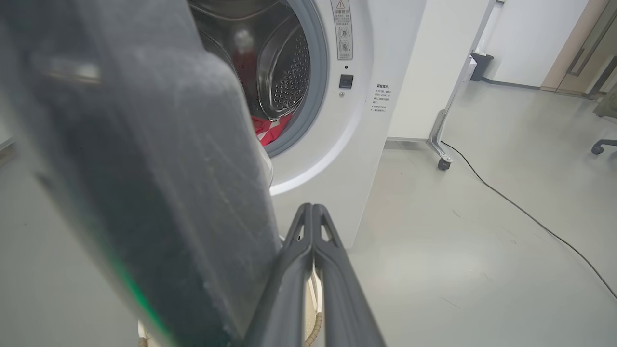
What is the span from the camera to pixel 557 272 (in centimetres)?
63.6

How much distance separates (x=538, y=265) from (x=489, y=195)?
0.309m

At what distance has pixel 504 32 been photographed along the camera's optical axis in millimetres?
2331

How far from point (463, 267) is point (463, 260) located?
24 mm

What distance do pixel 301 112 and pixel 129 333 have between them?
519mm

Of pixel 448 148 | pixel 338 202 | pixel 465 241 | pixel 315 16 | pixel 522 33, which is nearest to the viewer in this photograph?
pixel 315 16

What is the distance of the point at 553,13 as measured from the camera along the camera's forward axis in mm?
2101

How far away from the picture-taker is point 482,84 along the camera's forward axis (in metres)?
2.533

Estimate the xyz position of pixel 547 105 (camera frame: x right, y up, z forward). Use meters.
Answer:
(2.269, 0.615, 2.130)

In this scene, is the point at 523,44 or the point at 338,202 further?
the point at 523,44

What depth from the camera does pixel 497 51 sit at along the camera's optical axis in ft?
7.980

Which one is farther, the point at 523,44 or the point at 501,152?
the point at 523,44

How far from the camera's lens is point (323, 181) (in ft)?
1.479

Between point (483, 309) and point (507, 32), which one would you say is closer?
point (483, 309)

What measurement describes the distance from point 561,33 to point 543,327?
10.369 ft

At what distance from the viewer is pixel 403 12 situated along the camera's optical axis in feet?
0.976

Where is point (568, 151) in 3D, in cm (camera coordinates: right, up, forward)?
(155.8, 11.4, 133.4)

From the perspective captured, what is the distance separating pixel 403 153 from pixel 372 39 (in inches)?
34.15

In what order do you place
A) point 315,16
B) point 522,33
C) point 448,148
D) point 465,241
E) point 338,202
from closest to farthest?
point 315,16
point 338,202
point 465,241
point 448,148
point 522,33

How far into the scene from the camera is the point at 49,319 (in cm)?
42.7

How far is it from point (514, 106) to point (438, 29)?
1758 millimetres

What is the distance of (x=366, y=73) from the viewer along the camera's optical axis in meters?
0.349

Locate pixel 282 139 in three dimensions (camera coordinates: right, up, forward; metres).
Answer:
(-0.042, 0.053, 0.404)
